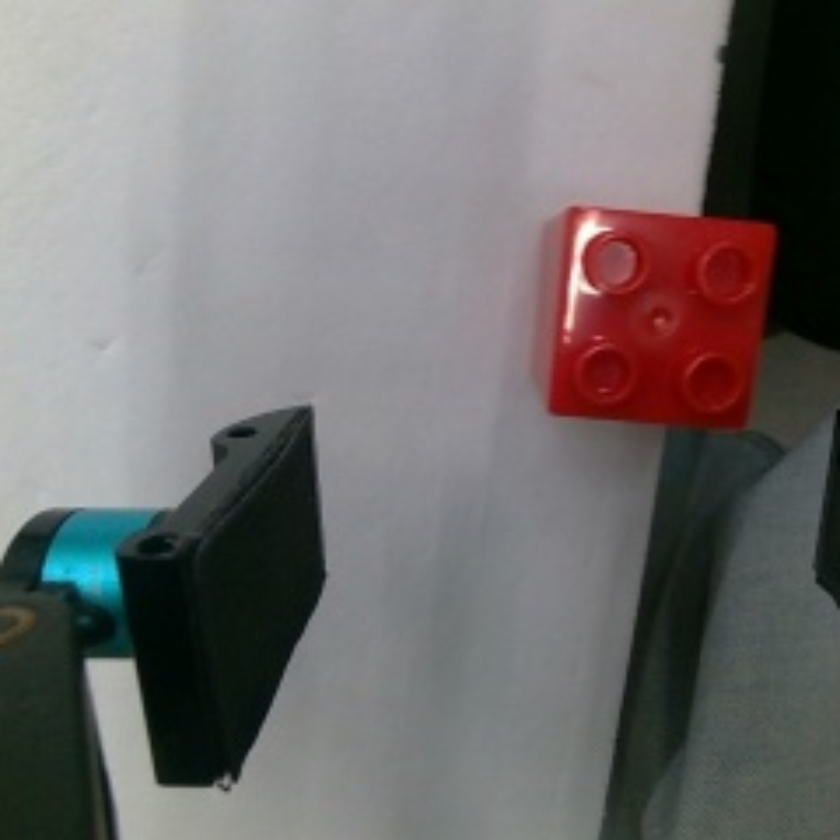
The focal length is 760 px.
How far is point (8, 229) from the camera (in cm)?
15.5
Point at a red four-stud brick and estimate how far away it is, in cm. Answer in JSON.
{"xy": [656, 316], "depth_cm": 11.3}
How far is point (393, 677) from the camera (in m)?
0.170
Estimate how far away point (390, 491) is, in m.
0.162
